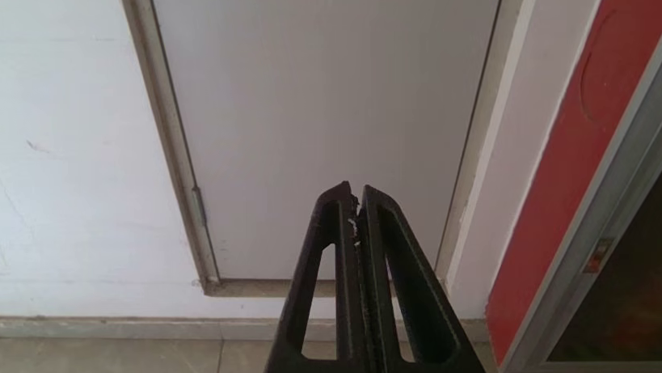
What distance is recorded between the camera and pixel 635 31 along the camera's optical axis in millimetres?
657

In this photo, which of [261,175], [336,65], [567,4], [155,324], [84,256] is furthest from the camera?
[155,324]

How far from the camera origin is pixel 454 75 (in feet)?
2.818

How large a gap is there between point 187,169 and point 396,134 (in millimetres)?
392

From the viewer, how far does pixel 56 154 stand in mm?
929

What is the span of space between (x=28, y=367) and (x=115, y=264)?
425 mm

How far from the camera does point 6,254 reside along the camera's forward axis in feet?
3.677

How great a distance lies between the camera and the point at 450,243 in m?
1.127

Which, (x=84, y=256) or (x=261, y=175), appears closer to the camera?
(x=261, y=175)

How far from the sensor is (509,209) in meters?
1.011

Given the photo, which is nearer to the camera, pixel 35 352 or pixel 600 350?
pixel 600 350

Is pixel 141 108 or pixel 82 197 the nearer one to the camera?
pixel 141 108

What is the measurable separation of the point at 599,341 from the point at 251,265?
2.383 ft

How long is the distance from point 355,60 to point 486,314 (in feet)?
2.259

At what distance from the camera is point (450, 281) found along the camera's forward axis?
3.853 feet

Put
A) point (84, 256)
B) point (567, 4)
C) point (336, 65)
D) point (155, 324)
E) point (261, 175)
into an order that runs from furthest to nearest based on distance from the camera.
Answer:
1. point (155, 324)
2. point (84, 256)
3. point (261, 175)
4. point (336, 65)
5. point (567, 4)

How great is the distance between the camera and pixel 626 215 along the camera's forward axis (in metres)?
0.762

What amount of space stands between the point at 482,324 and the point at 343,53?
29.87 inches

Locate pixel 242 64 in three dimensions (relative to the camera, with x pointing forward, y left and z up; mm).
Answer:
(839, 139, 191)

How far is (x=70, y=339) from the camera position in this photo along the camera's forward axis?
1.321m

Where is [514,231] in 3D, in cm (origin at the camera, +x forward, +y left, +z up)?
(103.6, -35.6, -8.8)

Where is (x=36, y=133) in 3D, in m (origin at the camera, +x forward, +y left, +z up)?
(0.895, 0.507, 0.092)

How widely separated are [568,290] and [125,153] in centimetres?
79.5
